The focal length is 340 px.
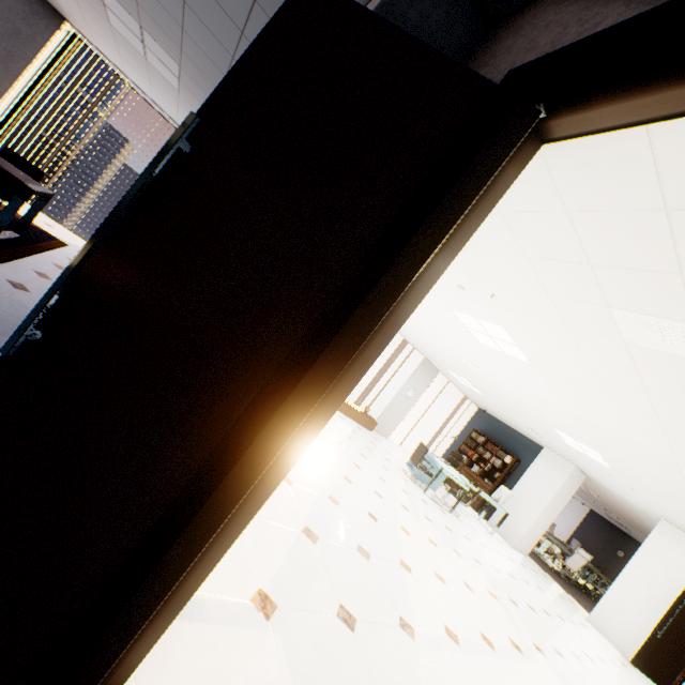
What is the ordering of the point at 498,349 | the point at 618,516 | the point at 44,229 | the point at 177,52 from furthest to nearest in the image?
the point at 618,516, the point at 44,229, the point at 498,349, the point at 177,52

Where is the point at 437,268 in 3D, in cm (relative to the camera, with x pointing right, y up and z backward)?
(32, 25, -115)

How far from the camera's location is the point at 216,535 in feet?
3.64

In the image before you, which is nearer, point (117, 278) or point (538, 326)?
point (117, 278)

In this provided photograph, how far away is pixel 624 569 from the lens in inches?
320

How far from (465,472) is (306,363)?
12.6 m

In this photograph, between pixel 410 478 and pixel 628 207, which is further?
pixel 410 478

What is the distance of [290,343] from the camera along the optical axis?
1078 mm

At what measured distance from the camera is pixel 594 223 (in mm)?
2039

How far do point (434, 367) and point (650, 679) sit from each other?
330 inches

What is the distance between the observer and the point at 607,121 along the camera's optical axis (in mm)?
978

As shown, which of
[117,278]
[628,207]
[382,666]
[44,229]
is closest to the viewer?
[117,278]

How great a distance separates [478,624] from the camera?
12.6 feet

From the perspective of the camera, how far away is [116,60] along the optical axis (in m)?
5.82

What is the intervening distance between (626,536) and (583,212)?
22611 mm

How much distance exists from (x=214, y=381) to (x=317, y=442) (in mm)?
4915

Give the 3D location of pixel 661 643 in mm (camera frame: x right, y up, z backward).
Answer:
(6690, -6309, -7172)

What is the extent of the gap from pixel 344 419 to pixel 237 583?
754 centimetres

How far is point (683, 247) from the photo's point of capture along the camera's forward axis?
1.79 meters

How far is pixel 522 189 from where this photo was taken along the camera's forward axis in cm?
219

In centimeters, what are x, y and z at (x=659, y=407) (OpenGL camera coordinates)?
(321, -66, -347)

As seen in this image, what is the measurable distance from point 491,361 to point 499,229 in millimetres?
4046

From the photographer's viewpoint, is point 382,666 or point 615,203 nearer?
point 615,203
